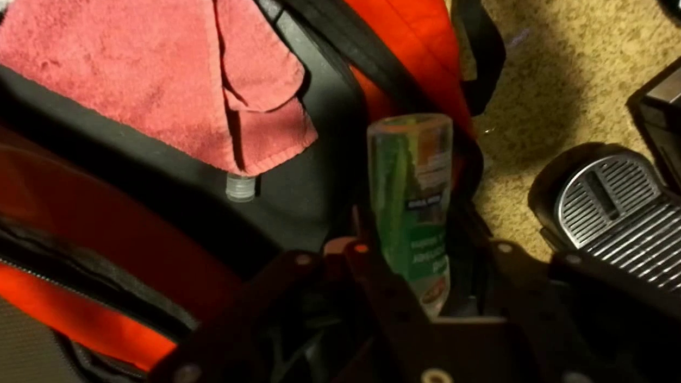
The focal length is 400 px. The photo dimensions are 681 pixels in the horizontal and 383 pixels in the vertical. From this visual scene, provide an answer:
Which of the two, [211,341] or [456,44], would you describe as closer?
[211,341]

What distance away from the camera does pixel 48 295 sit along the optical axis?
0.526ft

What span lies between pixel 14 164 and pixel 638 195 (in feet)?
1.525

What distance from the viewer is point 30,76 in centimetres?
22.7

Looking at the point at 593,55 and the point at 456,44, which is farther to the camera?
the point at 593,55

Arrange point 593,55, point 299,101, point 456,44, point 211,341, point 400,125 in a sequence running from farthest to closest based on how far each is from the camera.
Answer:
point 593,55 > point 299,101 > point 456,44 > point 400,125 > point 211,341

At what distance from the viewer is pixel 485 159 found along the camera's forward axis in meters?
0.386

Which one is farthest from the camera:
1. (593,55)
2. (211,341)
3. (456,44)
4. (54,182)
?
(593,55)

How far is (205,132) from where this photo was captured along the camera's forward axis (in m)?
0.264

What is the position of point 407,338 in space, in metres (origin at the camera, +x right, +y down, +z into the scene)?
(0.013, 0.030, 0.080)

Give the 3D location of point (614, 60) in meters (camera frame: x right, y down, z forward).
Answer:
(0.246, -0.118, 0.358)

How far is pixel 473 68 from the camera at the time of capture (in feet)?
0.943

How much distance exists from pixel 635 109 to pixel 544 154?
0.093m

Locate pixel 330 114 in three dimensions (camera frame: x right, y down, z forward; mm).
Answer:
(-9, -64, 334)

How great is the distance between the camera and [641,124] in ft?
1.272

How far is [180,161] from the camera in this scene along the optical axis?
33.8 centimetres

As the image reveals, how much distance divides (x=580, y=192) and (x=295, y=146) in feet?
0.821

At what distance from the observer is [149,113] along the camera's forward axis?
0.253 m

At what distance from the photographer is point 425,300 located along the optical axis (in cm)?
16.8

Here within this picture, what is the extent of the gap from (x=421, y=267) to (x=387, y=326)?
83 millimetres

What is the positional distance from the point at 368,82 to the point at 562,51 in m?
0.185

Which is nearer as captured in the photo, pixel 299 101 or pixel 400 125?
pixel 400 125

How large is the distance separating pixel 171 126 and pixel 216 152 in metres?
0.035
